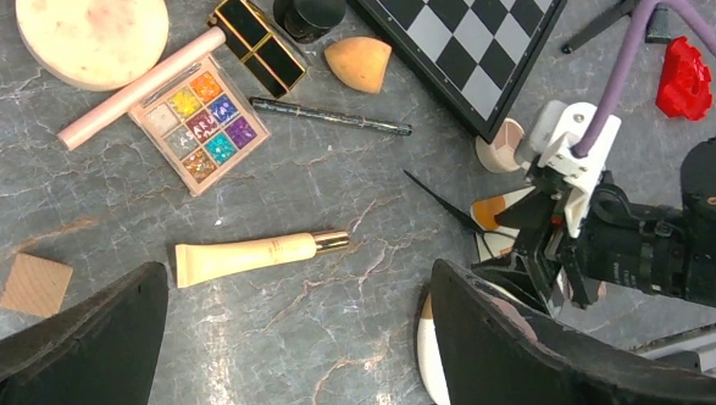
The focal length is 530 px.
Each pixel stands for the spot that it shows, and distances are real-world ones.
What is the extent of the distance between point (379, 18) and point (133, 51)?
0.193 m

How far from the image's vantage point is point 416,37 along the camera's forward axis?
437 mm

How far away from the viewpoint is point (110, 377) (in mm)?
98

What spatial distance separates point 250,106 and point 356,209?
116mm

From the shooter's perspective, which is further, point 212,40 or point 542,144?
point 212,40

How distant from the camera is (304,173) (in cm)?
39.3

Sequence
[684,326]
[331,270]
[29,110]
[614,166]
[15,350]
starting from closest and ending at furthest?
[15,350] → [29,110] → [331,270] → [614,166] → [684,326]

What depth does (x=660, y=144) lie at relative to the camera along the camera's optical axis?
26.06 inches

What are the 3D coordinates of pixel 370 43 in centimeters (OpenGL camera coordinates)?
(0.8, 11.8, -39.2)

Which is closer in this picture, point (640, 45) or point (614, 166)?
point (614, 166)

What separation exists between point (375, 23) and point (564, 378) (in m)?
0.386

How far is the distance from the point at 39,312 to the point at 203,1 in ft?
0.754

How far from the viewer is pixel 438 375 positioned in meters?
0.423

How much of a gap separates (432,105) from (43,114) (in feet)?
1.005

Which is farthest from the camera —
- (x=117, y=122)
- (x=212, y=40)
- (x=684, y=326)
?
(x=684, y=326)

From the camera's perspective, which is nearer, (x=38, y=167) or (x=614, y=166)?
(x=38, y=167)

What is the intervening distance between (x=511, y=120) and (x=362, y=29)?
165 millimetres

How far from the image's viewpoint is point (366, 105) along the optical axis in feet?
1.410

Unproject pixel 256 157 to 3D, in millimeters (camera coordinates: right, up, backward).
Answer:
(-73, 32, -373)

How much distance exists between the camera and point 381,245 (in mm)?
426

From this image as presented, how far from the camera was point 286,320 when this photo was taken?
0.375 m

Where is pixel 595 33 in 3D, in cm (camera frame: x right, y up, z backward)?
(25.5, 18.3, -59.7)

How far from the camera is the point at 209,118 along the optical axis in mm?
348
